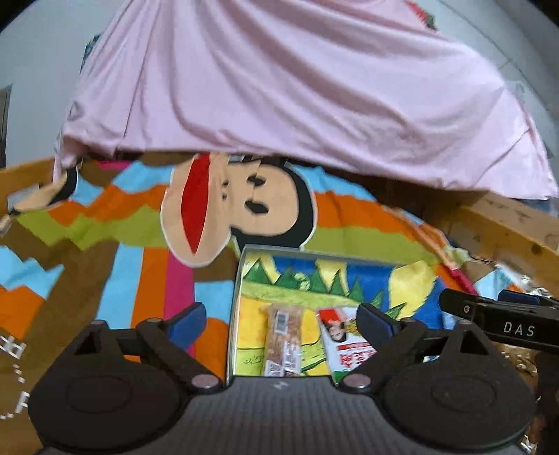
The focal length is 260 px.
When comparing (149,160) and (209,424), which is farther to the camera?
(149,160)

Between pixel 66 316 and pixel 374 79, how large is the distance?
2.466ft

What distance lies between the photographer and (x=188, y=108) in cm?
56.1

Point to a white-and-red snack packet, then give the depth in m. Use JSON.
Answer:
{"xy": [344, 344], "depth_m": 0.311}

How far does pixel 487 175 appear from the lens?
530 mm

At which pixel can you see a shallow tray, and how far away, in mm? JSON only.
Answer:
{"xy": [239, 280], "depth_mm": 357}

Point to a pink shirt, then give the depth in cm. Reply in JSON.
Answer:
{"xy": [297, 87], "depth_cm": 56.2}

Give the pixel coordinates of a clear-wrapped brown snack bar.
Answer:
(282, 344)

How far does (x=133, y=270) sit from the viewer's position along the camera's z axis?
31.5 centimetres

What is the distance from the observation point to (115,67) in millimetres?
485

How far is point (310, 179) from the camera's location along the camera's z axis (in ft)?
1.81

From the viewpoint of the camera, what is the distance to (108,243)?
1.058 ft

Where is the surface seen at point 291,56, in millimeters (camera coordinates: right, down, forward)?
(26, -471, 530)

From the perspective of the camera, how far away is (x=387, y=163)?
57.4 cm

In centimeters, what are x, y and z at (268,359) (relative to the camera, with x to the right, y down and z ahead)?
(-1.4, 12.4, 25.5)

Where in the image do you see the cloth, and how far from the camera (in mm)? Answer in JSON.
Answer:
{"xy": [105, 227], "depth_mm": 344}

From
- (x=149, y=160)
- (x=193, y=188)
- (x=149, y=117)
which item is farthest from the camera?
(x=149, y=117)

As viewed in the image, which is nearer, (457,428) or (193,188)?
(457,428)

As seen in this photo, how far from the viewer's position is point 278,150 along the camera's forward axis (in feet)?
1.84

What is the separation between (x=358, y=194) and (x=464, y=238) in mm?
368

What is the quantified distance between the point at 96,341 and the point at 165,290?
0.25 meters

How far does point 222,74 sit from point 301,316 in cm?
62.6

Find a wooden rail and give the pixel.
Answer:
[507, 227]
